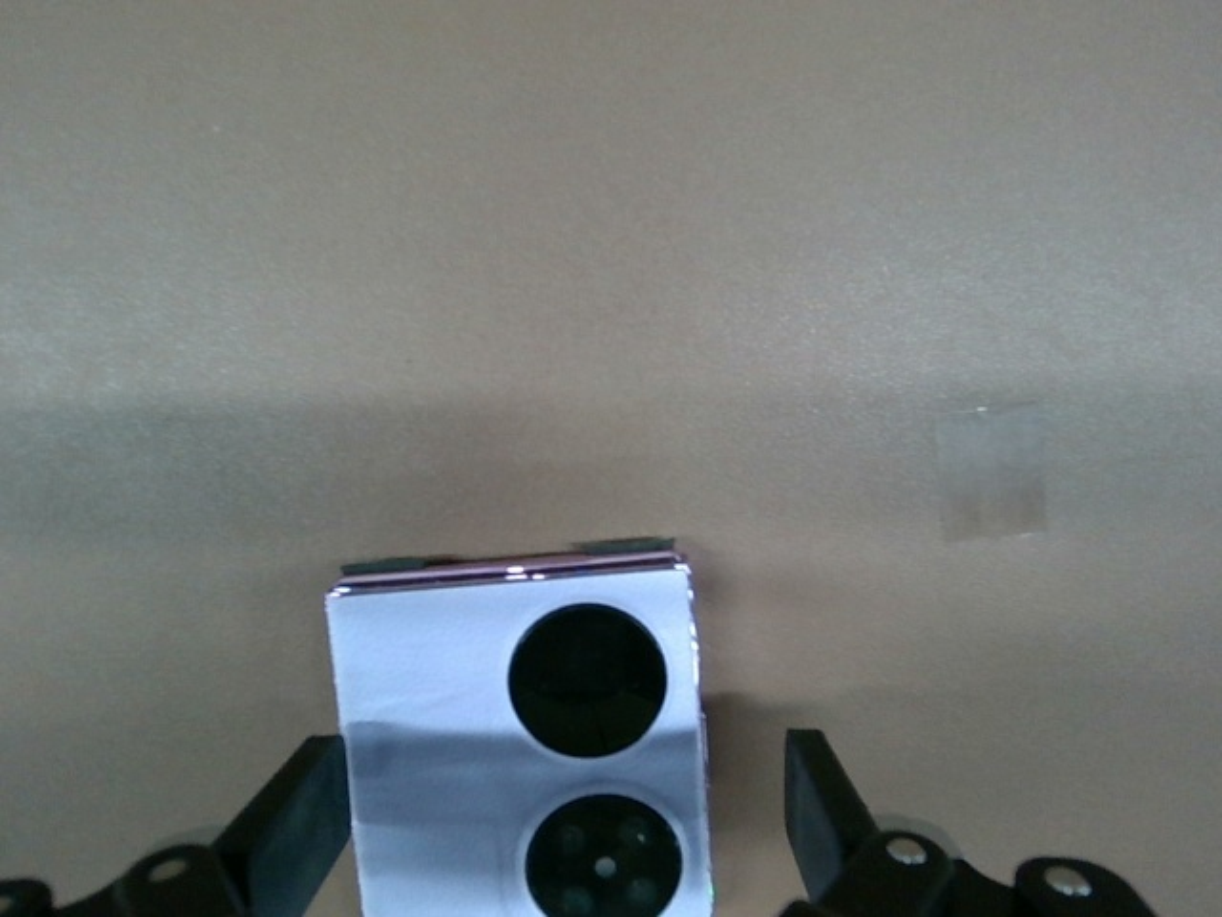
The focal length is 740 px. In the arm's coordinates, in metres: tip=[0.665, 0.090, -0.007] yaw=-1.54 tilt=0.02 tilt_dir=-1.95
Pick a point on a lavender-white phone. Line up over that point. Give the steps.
Lavender-white phone: at (520, 753)
Spot straight below the gripper: (570, 746)
Offset right in the image ≈ -0.010 m
Offset up in the image ≈ 0.005 m
Image right, in the arm's axes = (cos(yaw), sin(yaw)) = (cos(-1.54), sin(-1.54)) = (0.031, -1.000)
Image up, in the arm's axes = (-sin(yaw), cos(yaw)) = (1.000, 0.031)
Move = offset right · image right + offset up · image up = -0.010 · (0.031, -1.000) + 0.005 · (1.000, 0.031) = (0.005, 0.010) m
Goal = tip + move = (0.665, 0.090) + (0.005, 0.010) = (0.670, 0.100) m
Length of the move = √(0.005² + 0.010²) = 0.011 m
Lined up before moving (within 0.02 m)? 0.011 < 0.02, so yes
